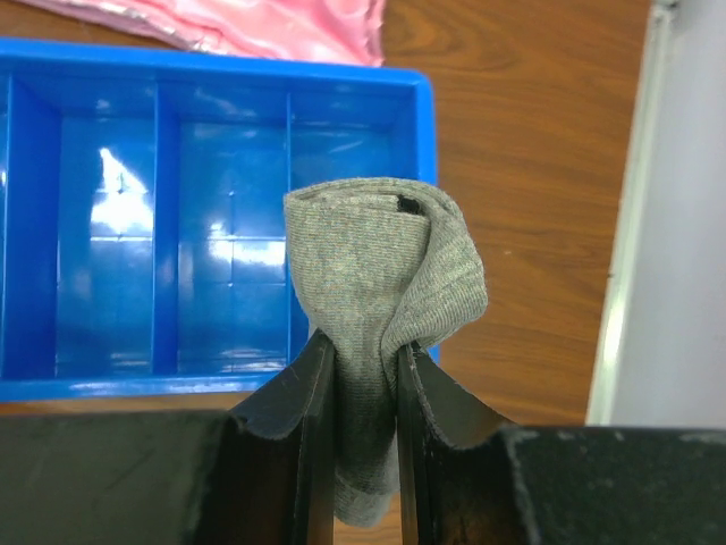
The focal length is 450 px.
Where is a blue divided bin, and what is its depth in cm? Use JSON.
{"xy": [421, 124], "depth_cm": 29.5}
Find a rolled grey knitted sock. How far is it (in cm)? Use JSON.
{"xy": [380, 267], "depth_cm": 12.3}
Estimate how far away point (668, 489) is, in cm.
3.1
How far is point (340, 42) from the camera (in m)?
0.347
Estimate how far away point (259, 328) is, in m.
0.336
